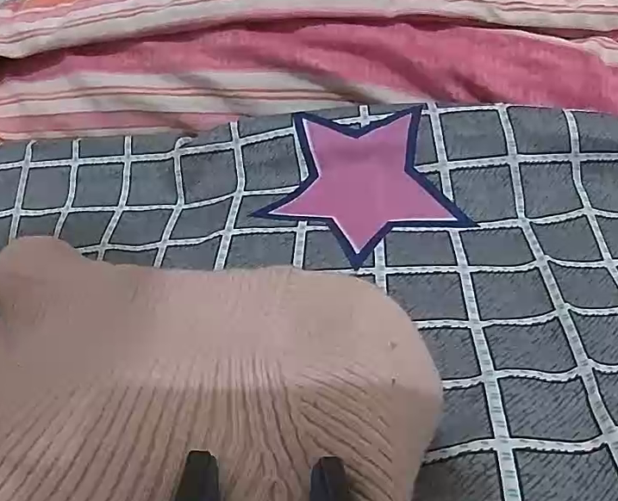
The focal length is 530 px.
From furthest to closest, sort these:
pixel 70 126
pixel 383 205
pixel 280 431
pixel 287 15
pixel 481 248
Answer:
pixel 70 126 → pixel 287 15 → pixel 383 205 → pixel 481 248 → pixel 280 431

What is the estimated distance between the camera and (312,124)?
329 millimetres

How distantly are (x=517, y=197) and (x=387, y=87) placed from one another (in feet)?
0.356

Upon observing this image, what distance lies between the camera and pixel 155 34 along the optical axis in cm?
35.9

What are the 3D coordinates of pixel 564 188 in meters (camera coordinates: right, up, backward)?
(0.149, 0.041, -0.287)

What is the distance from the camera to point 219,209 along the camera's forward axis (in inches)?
12.79

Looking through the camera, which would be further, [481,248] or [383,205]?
[383,205]

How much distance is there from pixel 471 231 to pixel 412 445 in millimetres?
181

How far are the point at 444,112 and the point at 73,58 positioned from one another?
0.283m

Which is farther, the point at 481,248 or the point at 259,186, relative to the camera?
the point at 259,186

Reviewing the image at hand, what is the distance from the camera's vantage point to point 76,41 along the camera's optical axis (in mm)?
366

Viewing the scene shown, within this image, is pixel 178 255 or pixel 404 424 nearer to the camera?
pixel 404 424

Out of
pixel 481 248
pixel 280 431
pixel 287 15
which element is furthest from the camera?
pixel 287 15

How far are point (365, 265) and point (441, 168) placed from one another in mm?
82

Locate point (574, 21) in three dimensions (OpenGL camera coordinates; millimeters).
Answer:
(184, 166, -313)

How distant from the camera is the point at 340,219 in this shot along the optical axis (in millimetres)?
304

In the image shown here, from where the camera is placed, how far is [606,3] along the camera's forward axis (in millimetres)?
312

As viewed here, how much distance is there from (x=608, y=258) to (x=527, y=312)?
6.8cm

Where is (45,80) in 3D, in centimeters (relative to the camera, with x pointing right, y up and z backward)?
(-21.1, 14.9, -38.6)

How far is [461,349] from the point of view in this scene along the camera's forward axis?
21.3 centimetres

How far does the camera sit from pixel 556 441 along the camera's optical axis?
157 mm

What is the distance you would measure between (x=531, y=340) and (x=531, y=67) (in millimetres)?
194

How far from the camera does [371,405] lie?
5.27 inches
